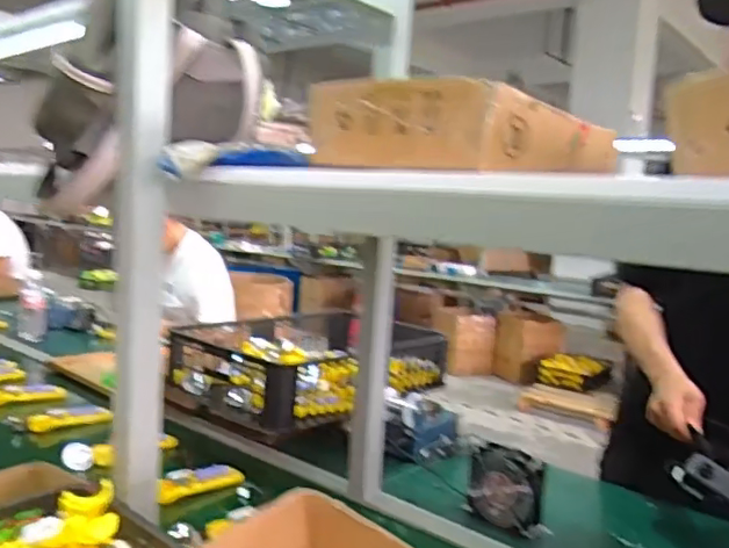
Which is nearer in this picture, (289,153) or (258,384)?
(289,153)

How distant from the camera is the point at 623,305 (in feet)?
3.90

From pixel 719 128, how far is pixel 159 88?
0.56 m

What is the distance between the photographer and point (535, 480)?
1007 mm

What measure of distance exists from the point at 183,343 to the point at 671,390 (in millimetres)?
940

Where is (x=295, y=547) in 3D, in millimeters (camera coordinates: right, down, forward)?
(-63, 249, 588)

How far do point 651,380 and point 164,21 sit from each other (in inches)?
35.36

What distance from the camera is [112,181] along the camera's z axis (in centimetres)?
73.8

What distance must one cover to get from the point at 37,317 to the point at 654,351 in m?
1.74

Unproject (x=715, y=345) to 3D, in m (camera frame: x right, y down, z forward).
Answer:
(0.646, 0.131, 1.188)

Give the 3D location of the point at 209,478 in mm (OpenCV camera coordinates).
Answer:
(-265, 350, 1103)

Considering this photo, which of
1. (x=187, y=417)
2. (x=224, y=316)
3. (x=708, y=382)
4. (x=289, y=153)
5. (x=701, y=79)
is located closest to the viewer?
(x=701, y=79)

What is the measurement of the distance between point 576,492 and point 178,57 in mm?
1135

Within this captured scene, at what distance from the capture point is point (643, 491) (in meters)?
1.22

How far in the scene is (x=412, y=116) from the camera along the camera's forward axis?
585 mm

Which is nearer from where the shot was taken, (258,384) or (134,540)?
(134,540)

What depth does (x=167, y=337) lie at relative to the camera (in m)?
1.36

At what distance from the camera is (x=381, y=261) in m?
1.06

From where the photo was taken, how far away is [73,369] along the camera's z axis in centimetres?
168.6

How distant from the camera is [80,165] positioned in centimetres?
73.7

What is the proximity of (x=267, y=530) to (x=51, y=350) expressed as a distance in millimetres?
1711

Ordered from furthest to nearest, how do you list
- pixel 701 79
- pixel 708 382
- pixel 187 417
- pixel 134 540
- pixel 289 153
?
1. pixel 187 417
2. pixel 708 382
3. pixel 134 540
4. pixel 289 153
5. pixel 701 79
